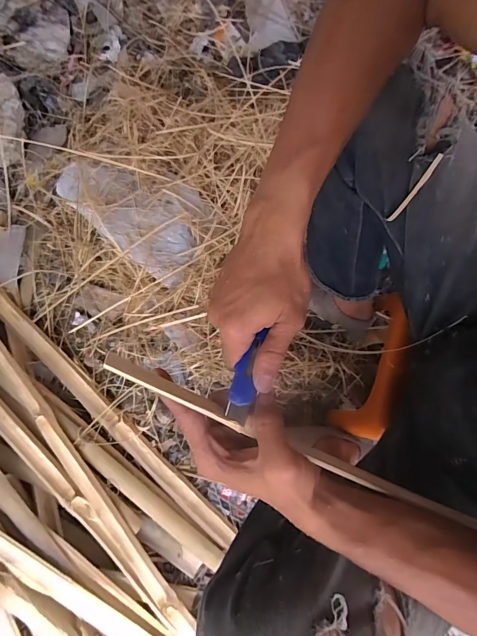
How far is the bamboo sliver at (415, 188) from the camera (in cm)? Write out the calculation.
Endpoints: (443, 154), (389, 222)
True size ~ 9.2 cm
Apparent size = sqrt((443 - 389)**2 + (222 - 154)**2) = 87 px
Focal length ~ 360 px
Depth = focal length * true size / apparent size = 360 * 9.2 / 87 = 38.1 cm
